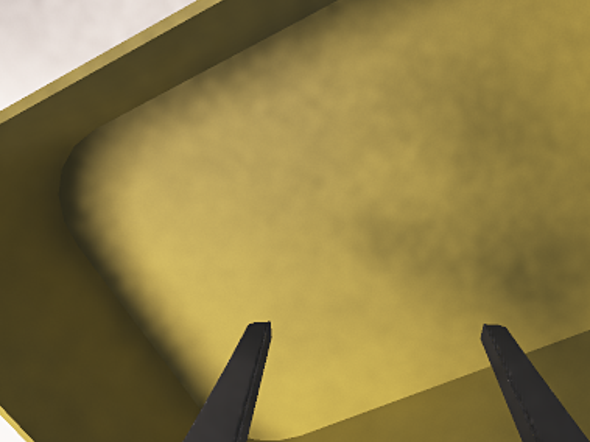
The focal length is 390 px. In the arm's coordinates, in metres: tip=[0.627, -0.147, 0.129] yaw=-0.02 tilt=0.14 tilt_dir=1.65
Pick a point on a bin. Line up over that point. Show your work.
Bin: at (385, 209)
Going straight down, the gripper lands at: (367, 231)
Error right in the picture ≈ 0.009 m
Error up in the picture ≈ 0.011 m
Picture right, in the arm's axes = (cos(yaw), sin(yaw)) = (cos(-0.02), sin(-0.02)) = (1.000, -0.020)
Picture up, in the arm's axes = (-sin(yaw), cos(yaw)) = (0.020, 1.000)
Move = error right × picture right + error up × picture up = 0.009 × (1.000, -0.020) + 0.011 × (0.020, 1.000) = (0.009, 0.011) m
Goal = tip + move = (0.627, -0.147) + (0.009, 0.011) = (0.636, -0.136) m
Length of the move = √(0.009² + 0.011²) = 0.014 m
Lined up before the move (within 0.02 m)? 0.014 < 0.02, so yes
